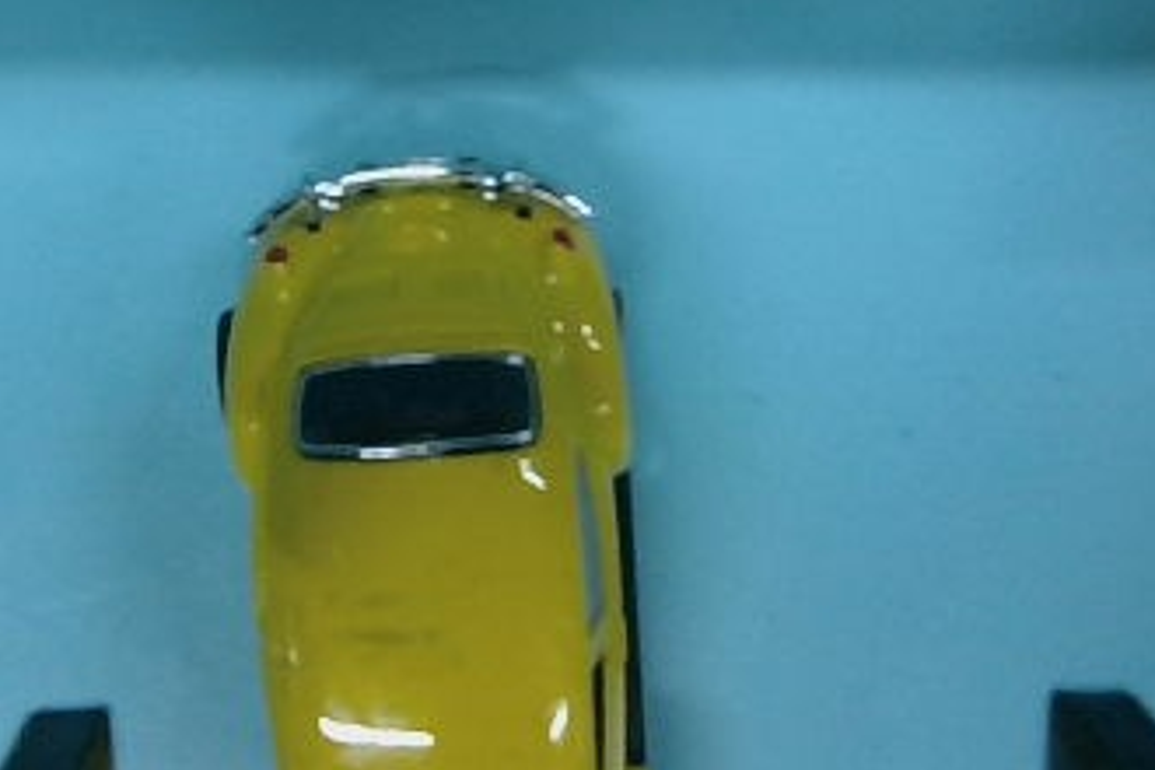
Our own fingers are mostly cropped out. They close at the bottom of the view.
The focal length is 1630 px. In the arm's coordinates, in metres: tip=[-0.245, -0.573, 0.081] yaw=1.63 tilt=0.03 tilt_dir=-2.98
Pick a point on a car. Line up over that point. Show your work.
Car: pixel (425, 400)
Where the gripper would land: (559, 661)
Offset right in the picture ≈ -0.014 m
Offset up in the picture ≈ 0.029 m
Picture right, in the arm's axes = (cos(yaw), sin(yaw)) = (cos(1.63), sin(1.63)) = (-0.059, 0.998)
Picture up, in the arm's axes = (-sin(yaw), cos(yaw)) = (-0.998, -0.059)
Move = offset right × picture right + offset up × picture up = -0.014 × (-0.059, 0.998) + 0.029 × (-0.998, -0.059) = (-0.028, -0.016) m
New position = tip + move = (-0.245, -0.573) + (-0.028, -0.016) = (-0.273, -0.589) m
Distance to move = √((-0.028)² + (-0.016)²) = 0.032 m
Lined up before moving (within 0.02 m)? 0.032 ≥ 0.02, so no
